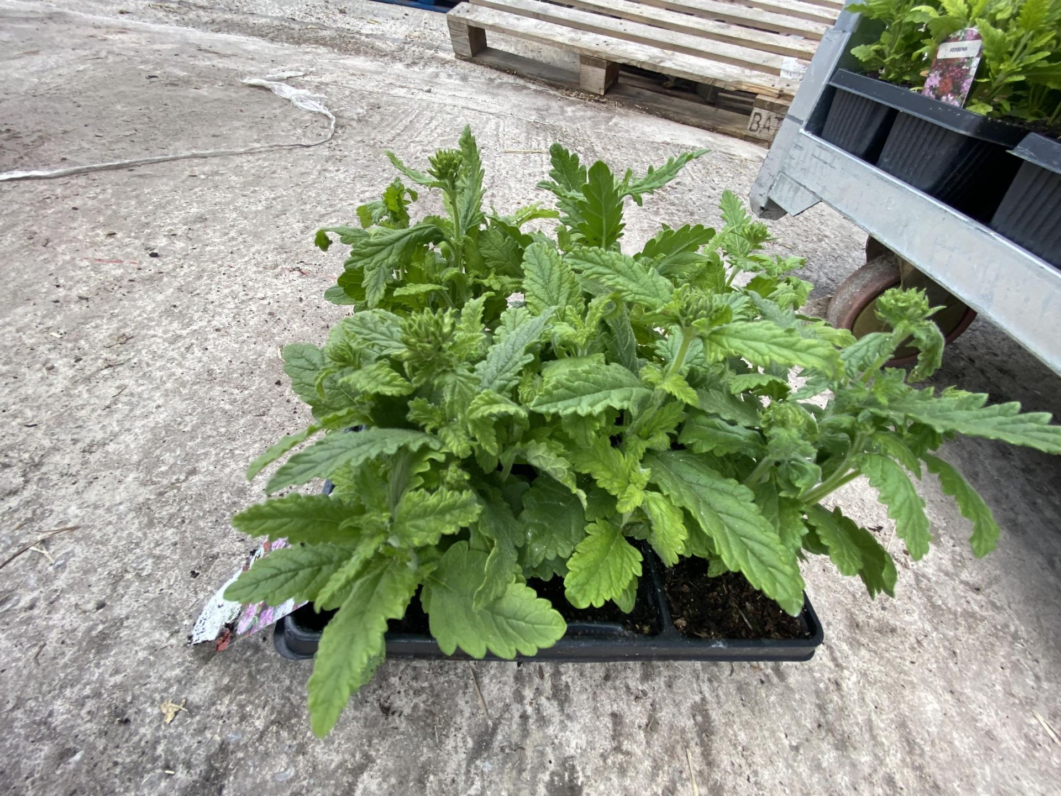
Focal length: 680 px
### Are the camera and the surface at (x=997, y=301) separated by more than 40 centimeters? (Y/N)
Y

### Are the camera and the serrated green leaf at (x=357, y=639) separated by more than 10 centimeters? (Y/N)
Y

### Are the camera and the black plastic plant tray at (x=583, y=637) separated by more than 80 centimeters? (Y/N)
N

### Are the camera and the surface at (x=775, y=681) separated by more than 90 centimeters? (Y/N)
N

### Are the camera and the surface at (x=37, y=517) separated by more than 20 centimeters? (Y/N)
Y

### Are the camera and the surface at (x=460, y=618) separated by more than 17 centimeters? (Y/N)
Y

